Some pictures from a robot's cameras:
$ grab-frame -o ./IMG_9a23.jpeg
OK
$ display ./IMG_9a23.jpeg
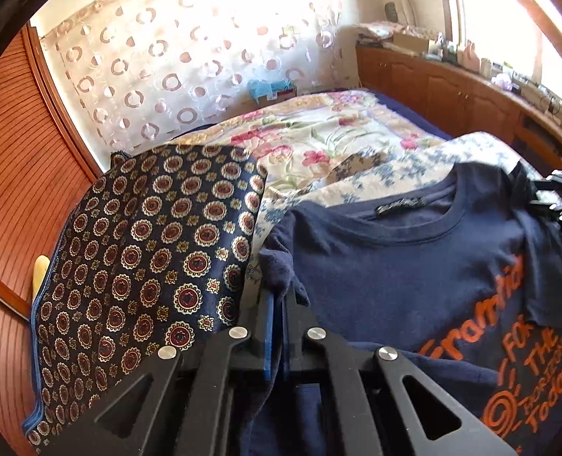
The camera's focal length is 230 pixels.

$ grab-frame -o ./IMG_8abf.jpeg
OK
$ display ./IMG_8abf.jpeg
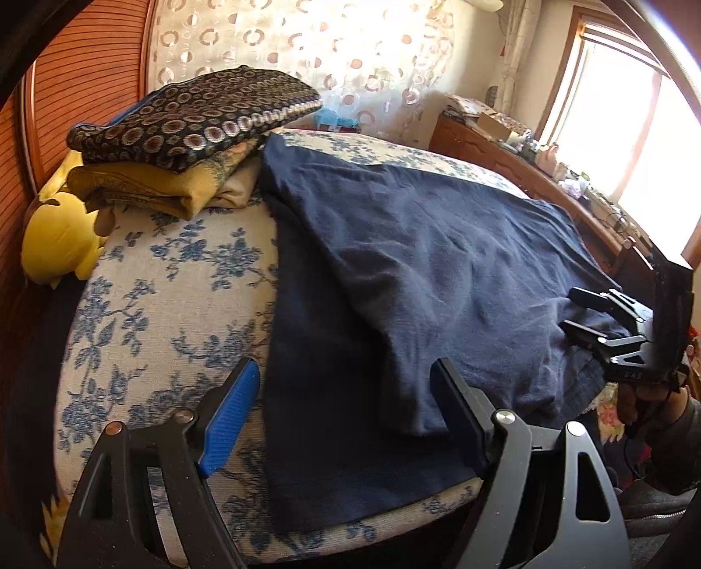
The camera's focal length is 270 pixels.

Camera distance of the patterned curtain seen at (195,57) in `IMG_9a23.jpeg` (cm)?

Roughly 126.6 centimeters.

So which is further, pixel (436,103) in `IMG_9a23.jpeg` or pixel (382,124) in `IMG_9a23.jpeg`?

It would be pixel (436,103) in `IMG_9a23.jpeg`.

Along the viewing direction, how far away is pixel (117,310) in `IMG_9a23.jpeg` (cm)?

9.8 centimeters or so.

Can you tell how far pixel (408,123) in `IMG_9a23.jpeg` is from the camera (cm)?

80.8 centimeters or so.

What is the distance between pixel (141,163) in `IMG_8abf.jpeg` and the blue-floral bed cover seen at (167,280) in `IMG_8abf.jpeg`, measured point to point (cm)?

approx 9.0 centimeters

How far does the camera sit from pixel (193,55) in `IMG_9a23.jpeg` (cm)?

Roughly 124.7 centimeters.

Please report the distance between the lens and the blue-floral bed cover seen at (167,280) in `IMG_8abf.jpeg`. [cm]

13.7 centimeters, roughly.

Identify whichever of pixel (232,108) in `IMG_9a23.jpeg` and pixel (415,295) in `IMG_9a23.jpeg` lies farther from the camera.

Farther: pixel (232,108) in `IMG_9a23.jpeg`

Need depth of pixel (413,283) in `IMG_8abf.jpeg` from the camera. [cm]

The depth is 14.4 centimeters.

